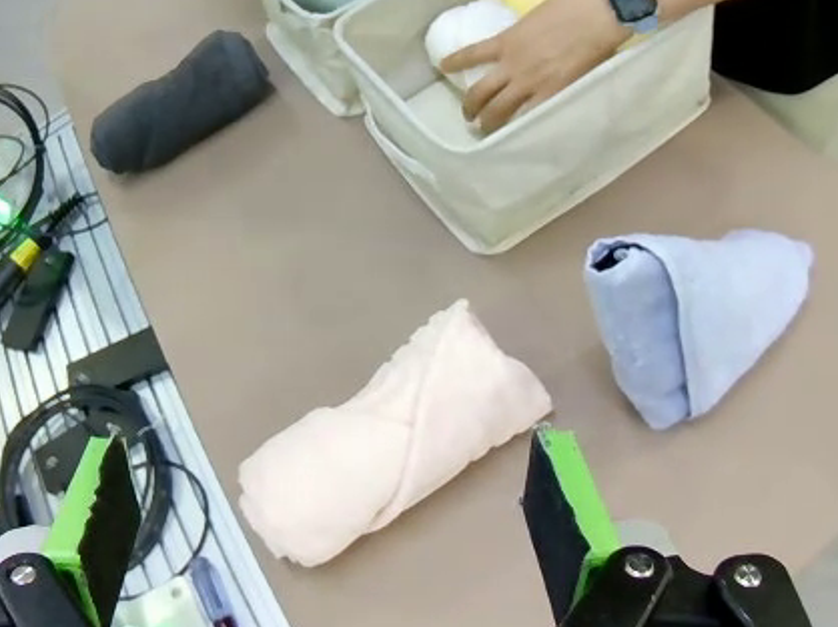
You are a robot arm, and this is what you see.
**Question:** 6 cm of clearance, enough for the pink towel?
**Answer:** No

**Question:** Along its longest axis, how long is the pink towel (cm)?
**Answer:** 20.7 cm

**Question:** How far does the pink towel lie from the point of view of this shot (cm)?
**Answer:** 46.5 cm

